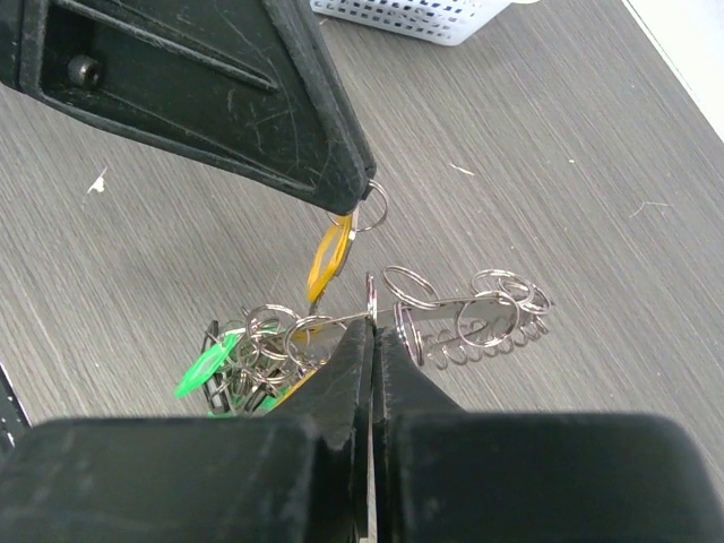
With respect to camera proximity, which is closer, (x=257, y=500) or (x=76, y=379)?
(x=257, y=500)

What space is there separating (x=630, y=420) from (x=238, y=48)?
0.12 metres

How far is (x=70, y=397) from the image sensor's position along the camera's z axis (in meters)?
0.31

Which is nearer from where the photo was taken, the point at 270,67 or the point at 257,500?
the point at 257,500

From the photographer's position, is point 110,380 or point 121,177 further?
point 121,177

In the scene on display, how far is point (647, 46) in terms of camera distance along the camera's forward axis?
1.821ft

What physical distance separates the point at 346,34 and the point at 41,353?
35.7 centimetres

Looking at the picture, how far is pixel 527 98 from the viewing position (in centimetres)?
48.5

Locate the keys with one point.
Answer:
[239, 367]

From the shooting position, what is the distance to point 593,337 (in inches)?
16.57

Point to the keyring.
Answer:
(481, 322)

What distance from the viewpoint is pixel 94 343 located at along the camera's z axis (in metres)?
0.33

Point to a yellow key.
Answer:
(332, 264)

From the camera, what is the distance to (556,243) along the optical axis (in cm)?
44.1

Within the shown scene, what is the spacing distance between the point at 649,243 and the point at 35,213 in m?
0.52

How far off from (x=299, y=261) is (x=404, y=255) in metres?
0.09

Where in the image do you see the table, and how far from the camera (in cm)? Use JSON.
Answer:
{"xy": [611, 170], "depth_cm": 48.5}

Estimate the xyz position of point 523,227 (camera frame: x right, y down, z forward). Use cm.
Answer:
(14.6, -3.9, 43.8)

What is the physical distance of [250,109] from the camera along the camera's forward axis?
12.3 cm

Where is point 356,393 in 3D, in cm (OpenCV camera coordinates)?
(-0.1, 2.2, 9.0)

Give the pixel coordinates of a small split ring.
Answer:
(385, 208)

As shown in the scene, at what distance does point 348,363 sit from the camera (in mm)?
106
